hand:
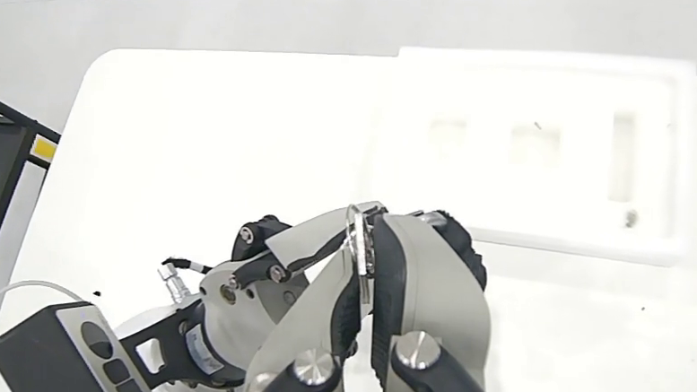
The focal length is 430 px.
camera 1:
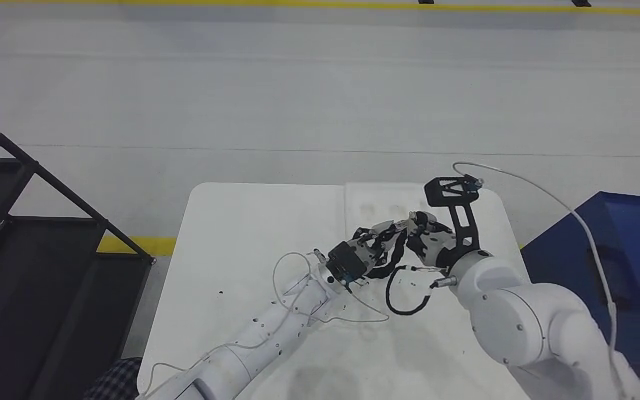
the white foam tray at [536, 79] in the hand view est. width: 0.21 metres
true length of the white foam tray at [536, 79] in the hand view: 0.30 metres
